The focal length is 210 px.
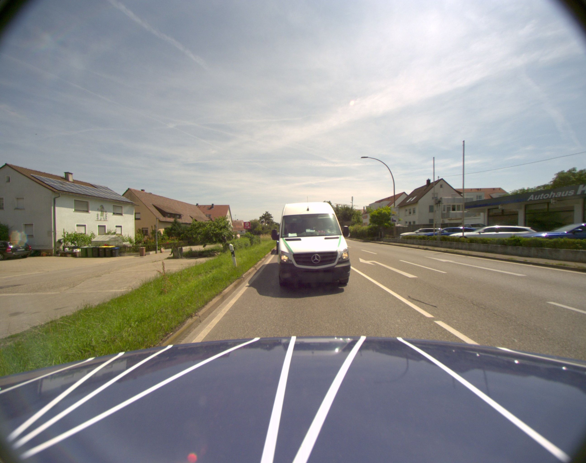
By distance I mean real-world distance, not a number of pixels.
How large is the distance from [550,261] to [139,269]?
2122cm

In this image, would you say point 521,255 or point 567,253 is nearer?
point 567,253

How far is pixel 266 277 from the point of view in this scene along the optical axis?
303 inches

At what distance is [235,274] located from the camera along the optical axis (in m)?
7.26

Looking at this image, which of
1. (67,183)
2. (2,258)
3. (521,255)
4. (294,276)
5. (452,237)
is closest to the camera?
(294,276)

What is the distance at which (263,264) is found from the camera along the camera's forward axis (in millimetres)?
10481

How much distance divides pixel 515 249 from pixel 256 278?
12.4 m

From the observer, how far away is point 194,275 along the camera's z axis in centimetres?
915

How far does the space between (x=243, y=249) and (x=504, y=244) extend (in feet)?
61.9

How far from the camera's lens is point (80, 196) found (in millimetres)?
23069

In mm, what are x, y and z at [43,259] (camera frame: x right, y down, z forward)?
(-23400, 2432, 19212)

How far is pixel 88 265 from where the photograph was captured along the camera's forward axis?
16378 mm

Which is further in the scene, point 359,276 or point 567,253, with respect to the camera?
point 567,253

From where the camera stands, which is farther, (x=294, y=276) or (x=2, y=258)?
(x=2, y=258)

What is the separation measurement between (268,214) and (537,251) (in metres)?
57.6

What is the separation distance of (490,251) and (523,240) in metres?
1.42

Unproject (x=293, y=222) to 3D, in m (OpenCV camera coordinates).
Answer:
(-0.02, -0.36, 6.44)

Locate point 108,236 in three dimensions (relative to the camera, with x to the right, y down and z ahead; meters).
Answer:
(-21.05, 0.28, 23.29)

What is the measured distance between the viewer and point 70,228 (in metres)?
22.5

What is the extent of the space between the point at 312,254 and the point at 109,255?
24.3m

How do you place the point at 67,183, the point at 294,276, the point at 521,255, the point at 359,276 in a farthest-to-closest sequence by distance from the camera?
the point at 67,183 > the point at 521,255 > the point at 359,276 > the point at 294,276

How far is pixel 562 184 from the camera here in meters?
34.2

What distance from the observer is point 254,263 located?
9550 mm
